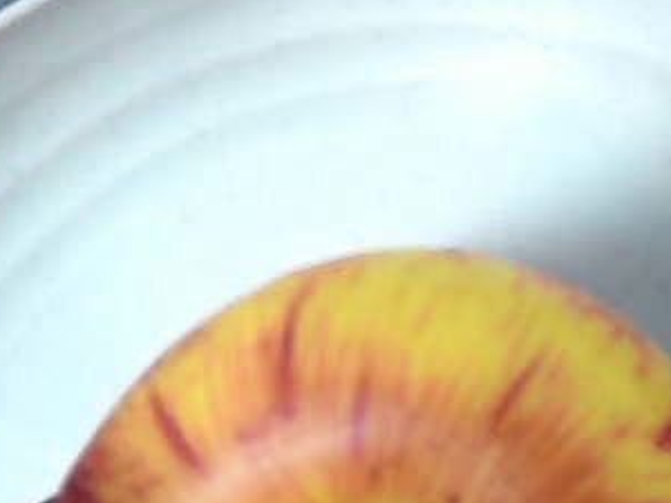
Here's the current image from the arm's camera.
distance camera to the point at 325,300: 8.9 centimeters
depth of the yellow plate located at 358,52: 15.0 centimeters
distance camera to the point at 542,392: 8.1 centimeters
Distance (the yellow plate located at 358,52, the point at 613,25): 3.7 centimeters
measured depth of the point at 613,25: 14.2 centimeters
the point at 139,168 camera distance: 15.4 centimeters
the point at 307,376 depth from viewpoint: 8.3 centimeters
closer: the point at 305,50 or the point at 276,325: the point at 276,325
